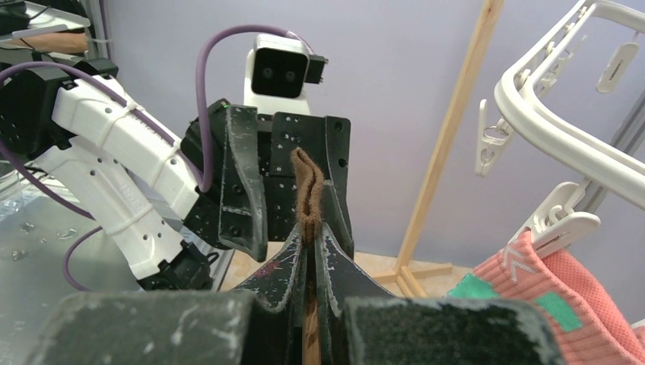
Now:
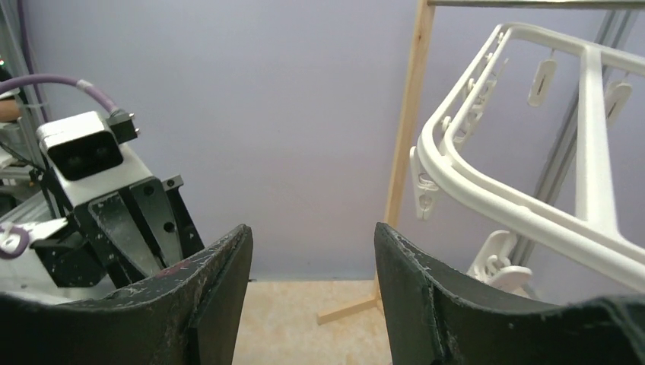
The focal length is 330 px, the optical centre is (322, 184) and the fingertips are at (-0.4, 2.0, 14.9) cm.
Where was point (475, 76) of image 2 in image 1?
[556, 41]
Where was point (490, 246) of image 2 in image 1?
[555, 197]
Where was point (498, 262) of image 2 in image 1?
[562, 213]
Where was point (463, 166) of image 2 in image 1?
[543, 111]
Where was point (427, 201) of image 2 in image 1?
[489, 156]
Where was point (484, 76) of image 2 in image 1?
[563, 43]
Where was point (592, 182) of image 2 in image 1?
out of view
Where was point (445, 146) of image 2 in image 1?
[525, 93]
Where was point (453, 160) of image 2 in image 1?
[534, 104]
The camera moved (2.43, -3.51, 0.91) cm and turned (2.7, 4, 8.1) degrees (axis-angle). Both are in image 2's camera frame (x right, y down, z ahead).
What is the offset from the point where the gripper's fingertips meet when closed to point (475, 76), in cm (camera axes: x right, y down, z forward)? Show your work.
In image 1: (556, 41)
Lens distortion: small
Without the rotation = (556, 41) rotated by (-2.7, -4, -8.1) degrees = (499, 37)
Disparity in y = 37 - 76 = -39 px
Pixels from centre = 37 - 184 = -147 px
Depth = (focal length * move down - pixels from centre * move ahead) / disparity = (330 * (-3.51) - (-147) * 0.91) / (-39) = (-1158.3 - (-133.77)) / (-39) = -1024.53 / (-39) = 26.3 cm
Right of the camera ~ 12.4 cm
Down from the camera ~ -8.8 cm
From the fingertips = (right, down, depth) - fingertips = (12.4, -8.8, 26.3) - (-0.4, 2.0, 14.9) = (12.8, -10.8, 11.4) cm
Is that point where the fingertips would close? no
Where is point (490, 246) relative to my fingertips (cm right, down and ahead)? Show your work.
In image 1: (555, 197)
Lens distortion: small
Without the rotation = (555, 197) rotated by (-2.7, -4, -8.1) degrees = (523, 182)
Disparity in y = 182 - 246 = -64 px
Pixels from centre = 182 - 184 = -2 px
Depth = (focal length * move down - pixels from centre * move ahead) / disparity = (330 * (-3.51) - (-2) * 0.91) / (-64) = (-1158.3 - (-1.82)) / (-64) = -1156.48 / (-64) = 18.1 cm
Right of the camera = (x - centre x) * depth / focal length = (490 - 322) * 18.1 / 330 = 9.2 cm
Down from the camera = (y - centre y) * depth / focal length = (246 - 184) * 18.1 / 330 = 3.4 cm
From the fingertips = (right, down, depth) - fingertips = (9.2, 3.4, 18.1) - (-0.4, 2.0, 14.9) = (9.6, 1.4, 3.2) cm
Is that point where the fingertips would close? no
